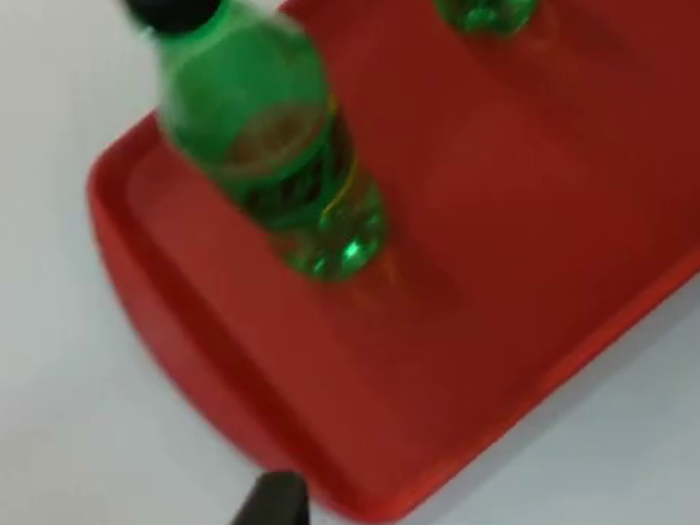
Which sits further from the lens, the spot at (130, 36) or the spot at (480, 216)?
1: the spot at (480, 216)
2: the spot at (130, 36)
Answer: 2: the spot at (130, 36)
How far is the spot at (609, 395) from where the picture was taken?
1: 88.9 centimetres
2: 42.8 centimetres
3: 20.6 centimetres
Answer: 2: 42.8 centimetres
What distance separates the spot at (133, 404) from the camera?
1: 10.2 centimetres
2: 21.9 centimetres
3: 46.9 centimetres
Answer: 3: 46.9 centimetres
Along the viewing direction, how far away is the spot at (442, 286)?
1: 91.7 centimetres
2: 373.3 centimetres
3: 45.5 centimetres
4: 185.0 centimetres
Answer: 3: 45.5 centimetres
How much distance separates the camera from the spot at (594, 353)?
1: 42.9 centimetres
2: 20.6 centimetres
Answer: 1: 42.9 centimetres
